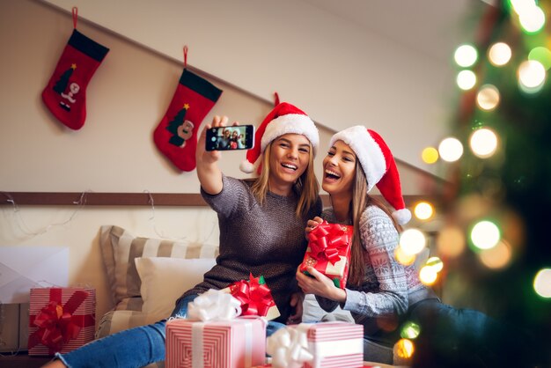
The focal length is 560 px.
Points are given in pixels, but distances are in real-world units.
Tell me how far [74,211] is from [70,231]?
9 cm

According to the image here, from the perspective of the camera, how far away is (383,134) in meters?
2.62

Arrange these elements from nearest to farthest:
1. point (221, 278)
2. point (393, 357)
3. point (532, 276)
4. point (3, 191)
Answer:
point (532, 276) → point (393, 357) → point (221, 278) → point (3, 191)

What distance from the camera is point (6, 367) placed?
2201mm

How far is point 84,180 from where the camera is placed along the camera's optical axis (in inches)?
102

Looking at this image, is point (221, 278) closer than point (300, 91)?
Yes

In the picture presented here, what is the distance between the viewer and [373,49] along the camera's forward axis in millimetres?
2648

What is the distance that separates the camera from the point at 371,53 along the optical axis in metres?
2.65

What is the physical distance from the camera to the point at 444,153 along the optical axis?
880 mm

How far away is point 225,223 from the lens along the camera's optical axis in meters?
1.86

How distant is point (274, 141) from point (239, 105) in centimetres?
79

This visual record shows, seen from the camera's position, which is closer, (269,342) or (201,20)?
(269,342)

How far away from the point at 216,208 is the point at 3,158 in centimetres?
134

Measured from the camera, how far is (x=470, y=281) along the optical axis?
2.67 feet

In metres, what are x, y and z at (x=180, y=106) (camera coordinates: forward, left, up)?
(2.60, 0.44, 0.35)

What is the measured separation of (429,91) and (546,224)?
1.93m

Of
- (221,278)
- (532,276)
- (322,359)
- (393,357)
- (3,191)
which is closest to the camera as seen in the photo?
(532,276)

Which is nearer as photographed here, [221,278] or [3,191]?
[221,278]

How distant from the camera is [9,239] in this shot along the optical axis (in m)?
2.50

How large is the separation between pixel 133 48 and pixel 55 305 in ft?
3.99

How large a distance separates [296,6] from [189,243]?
1.23 m

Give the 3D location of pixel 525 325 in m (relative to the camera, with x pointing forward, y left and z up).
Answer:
(0.77, -0.34, -0.19)

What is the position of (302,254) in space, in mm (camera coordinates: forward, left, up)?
(1839, -88, -231)
